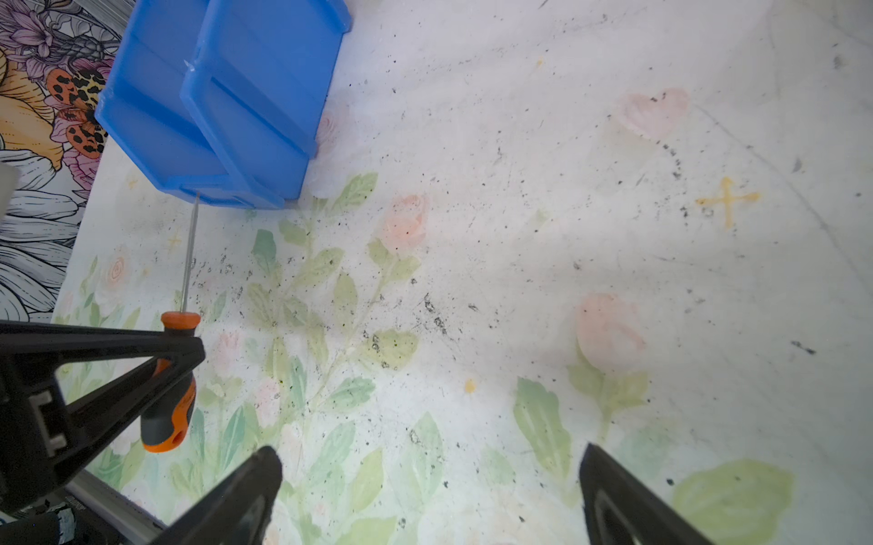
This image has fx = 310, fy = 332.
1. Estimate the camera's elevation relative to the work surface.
It's 20 cm up.
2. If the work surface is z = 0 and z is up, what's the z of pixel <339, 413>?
Its height is 0 cm.
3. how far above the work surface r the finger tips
I'd estimate 11 cm.
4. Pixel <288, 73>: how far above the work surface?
Its height is 5 cm.
